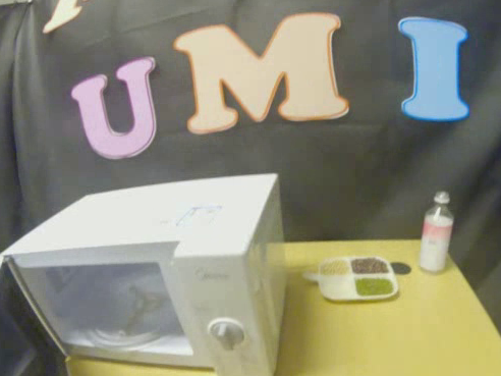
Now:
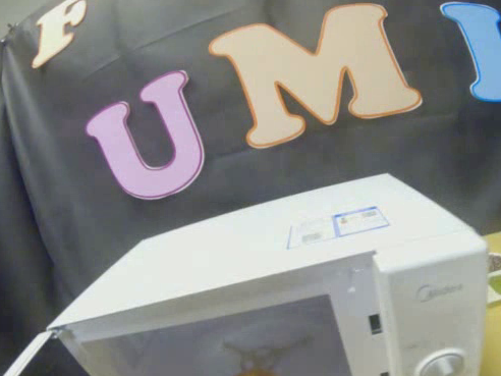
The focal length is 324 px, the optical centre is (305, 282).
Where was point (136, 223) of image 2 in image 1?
[96, 175]
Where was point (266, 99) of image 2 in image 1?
[209, 92]
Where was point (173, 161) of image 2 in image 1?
[131, 131]
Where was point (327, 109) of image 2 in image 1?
[259, 108]
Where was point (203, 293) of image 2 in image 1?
[89, 250]
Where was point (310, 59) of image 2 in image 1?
[254, 62]
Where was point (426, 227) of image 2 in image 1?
[227, 230]
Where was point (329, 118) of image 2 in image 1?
[259, 116]
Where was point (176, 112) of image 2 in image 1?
[140, 92]
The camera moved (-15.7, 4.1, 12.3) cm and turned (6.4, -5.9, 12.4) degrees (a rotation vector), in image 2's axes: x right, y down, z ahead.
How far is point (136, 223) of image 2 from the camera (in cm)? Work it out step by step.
Match in image 1: (96, 175)
Lens distortion: too large to triangulate
Estimated depth ≈ 67.6 cm
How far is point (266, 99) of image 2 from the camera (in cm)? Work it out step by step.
Match in image 1: (209, 92)
Lens distortion: too large to triangulate
Estimated depth ≈ 53.7 cm
